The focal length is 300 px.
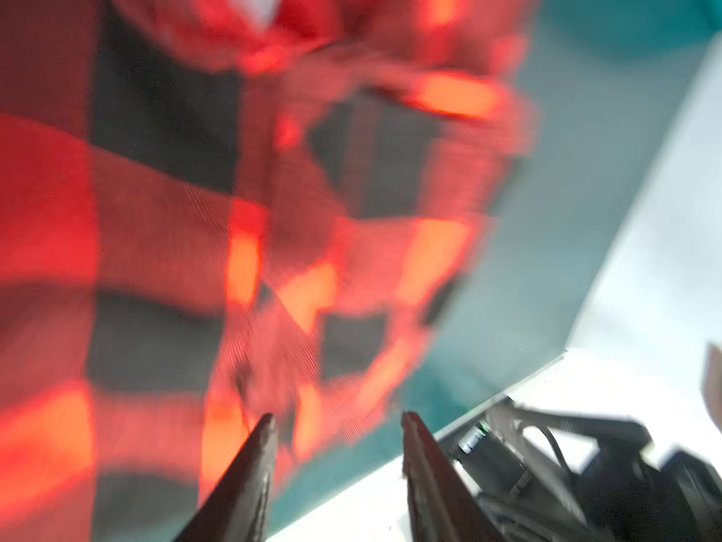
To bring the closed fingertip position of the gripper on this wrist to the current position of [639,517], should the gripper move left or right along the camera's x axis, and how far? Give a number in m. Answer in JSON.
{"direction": "right", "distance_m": 0.177}

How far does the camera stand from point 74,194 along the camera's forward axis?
73mm

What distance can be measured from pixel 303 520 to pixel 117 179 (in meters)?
0.30

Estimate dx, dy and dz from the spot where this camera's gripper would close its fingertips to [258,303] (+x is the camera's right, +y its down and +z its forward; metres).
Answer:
(-0.031, -0.038, 0.016)

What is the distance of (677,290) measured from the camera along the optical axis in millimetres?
473

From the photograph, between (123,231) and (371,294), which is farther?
(371,294)

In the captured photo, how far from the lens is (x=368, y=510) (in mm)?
348

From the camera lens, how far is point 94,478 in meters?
0.11

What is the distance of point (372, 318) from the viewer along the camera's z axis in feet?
0.48

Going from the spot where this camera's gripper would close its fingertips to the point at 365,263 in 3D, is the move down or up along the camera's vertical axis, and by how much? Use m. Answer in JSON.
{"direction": "up", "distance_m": 0.052}

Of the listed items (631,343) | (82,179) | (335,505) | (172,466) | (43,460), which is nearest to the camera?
(82,179)

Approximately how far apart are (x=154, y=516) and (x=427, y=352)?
20.6cm

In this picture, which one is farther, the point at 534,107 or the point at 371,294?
the point at 534,107

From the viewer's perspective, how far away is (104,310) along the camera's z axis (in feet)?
0.29

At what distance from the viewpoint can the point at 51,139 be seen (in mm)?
67

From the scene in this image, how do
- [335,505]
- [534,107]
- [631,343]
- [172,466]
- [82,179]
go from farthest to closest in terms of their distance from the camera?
[631,343] → [335,505] → [534,107] → [172,466] → [82,179]

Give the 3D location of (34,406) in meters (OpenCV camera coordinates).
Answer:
(-0.102, 0.040, 0.088)

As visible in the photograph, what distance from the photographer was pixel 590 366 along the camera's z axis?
1.873 ft

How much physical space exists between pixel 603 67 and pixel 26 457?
0.38m

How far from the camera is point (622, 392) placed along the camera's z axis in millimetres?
543

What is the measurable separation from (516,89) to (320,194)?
158mm

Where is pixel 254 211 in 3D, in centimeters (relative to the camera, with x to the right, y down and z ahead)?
(-3.6, -1.8, 9.8)

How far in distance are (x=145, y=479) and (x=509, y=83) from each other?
261 millimetres

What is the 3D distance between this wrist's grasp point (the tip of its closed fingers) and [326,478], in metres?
0.21

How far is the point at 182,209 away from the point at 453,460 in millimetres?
458

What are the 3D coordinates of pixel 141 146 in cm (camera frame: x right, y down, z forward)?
(-6.0, -3.2, 7.8)
